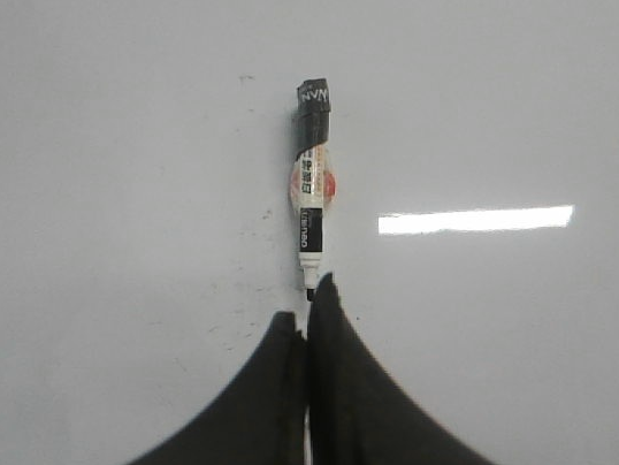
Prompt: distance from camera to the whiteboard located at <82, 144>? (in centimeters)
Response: The depth is 38.1 centimeters.

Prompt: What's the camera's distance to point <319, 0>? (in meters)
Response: Point <319, 0> sits about 0.374 meters away.

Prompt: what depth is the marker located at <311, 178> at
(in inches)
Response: 13.6 inches or so.

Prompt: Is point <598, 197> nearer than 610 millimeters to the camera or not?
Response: Yep

